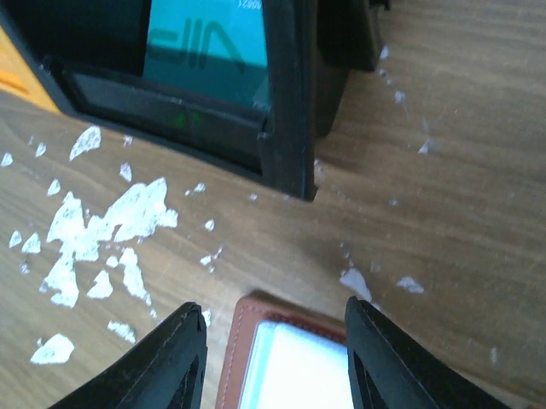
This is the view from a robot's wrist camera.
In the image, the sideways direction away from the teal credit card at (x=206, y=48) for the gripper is right.
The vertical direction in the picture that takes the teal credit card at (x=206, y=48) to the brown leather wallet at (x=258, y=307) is down.
